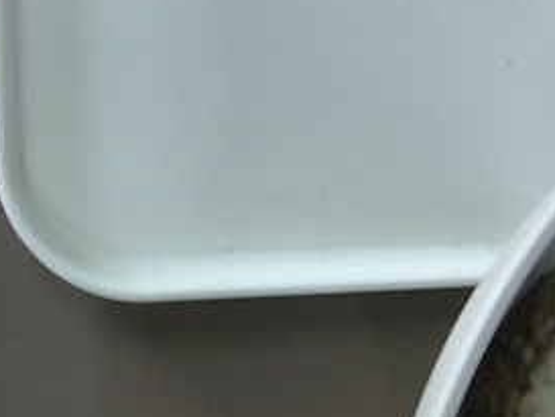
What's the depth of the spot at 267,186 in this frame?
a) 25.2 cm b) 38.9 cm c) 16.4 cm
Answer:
a) 25.2 cm
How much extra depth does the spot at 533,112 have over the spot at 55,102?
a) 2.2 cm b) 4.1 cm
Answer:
b) 4.1 cm
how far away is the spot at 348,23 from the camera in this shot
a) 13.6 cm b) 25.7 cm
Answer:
b) 25.7 cm
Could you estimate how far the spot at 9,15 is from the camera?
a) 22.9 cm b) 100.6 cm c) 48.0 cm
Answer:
a) 22.9 cm
